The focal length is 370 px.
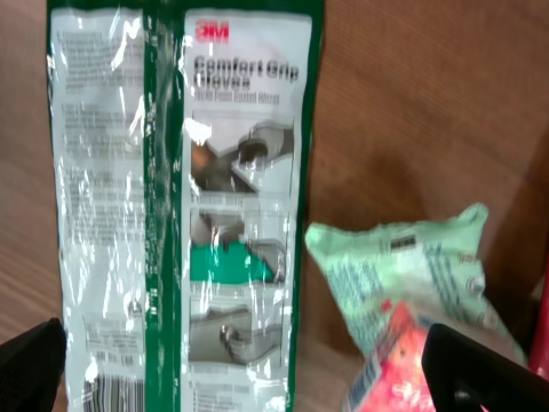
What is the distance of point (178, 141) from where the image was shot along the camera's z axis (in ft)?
0.59

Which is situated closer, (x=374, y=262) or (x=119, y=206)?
(x=374, y=262)

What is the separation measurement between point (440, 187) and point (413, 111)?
0.04 metres

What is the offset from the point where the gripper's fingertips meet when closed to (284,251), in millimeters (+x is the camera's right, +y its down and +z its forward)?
(13, -11, 99)

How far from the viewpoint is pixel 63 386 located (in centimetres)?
22.0

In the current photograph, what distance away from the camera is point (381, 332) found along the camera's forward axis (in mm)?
178

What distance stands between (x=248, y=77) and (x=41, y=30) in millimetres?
115

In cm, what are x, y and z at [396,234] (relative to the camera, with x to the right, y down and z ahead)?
(5.3, 1.2, 16.8)

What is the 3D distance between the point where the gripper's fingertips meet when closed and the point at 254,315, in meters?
0.11

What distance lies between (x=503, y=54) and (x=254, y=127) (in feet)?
0.42

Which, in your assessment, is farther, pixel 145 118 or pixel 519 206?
pixel 519 206

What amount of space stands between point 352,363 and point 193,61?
18.6cm

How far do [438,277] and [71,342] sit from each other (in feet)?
0.66

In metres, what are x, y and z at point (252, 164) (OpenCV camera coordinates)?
(-0.011, -0.020, 0.182)

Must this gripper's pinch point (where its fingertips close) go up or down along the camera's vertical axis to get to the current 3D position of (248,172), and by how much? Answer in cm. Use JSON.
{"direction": "up", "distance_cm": 5.1}

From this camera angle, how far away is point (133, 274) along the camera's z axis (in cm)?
19.5

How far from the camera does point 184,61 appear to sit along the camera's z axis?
174 millimetres

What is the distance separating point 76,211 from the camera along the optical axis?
197 mm

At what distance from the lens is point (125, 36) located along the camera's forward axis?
176 millimetres

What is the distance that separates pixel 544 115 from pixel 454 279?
9.8 centimetres

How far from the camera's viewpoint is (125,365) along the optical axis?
209 millimetres

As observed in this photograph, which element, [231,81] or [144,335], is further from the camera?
[144,335]

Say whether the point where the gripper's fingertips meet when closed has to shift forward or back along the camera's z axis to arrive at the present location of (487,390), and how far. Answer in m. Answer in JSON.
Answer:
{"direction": "back", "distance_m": 0.020}

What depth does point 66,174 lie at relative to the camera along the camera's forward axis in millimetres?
194

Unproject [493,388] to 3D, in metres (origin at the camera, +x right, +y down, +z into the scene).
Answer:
(0.041, 0.034, 0.073)
